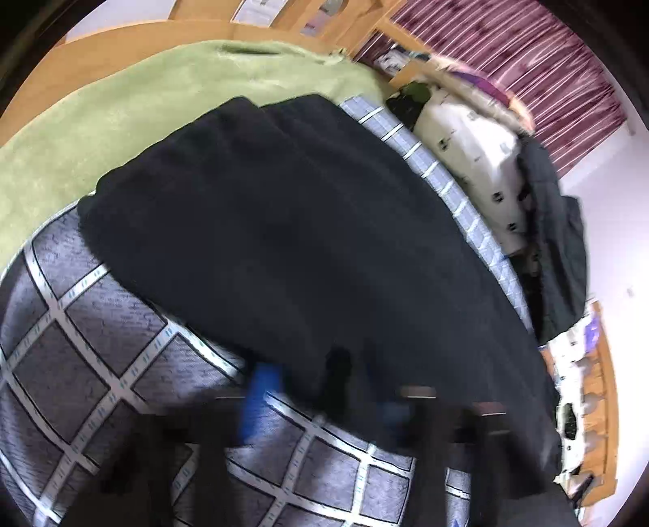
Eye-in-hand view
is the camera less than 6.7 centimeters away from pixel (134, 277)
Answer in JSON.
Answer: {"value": false}
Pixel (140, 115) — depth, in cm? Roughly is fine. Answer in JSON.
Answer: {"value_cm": 12}
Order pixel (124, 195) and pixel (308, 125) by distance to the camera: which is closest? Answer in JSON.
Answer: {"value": "pixel (124, 195)"}
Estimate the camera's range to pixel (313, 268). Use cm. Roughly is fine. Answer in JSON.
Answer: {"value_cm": 14}
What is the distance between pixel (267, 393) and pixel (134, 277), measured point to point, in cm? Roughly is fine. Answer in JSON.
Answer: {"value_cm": 7}
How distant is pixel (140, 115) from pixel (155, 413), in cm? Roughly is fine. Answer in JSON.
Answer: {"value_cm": 19}
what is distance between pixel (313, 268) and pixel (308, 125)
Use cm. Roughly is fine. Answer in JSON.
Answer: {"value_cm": 16}
